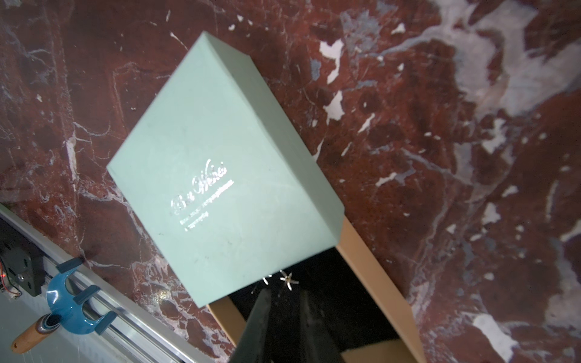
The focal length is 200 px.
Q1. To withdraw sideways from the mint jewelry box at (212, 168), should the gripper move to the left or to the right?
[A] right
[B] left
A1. A

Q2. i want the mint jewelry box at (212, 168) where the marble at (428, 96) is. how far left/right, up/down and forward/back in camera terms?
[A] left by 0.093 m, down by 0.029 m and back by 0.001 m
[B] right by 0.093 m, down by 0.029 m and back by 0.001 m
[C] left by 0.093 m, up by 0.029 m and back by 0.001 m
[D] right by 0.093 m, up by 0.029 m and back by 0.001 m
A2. D

